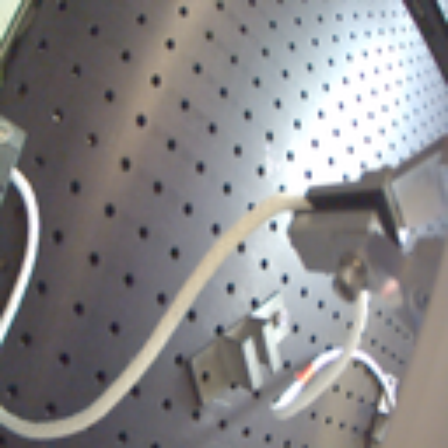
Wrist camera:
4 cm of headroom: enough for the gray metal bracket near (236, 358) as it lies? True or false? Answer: True
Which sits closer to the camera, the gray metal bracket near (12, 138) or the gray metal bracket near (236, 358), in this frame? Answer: The gray metal bracket near (12, 138)
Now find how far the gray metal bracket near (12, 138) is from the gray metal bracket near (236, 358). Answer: Approximately 17.8 cm
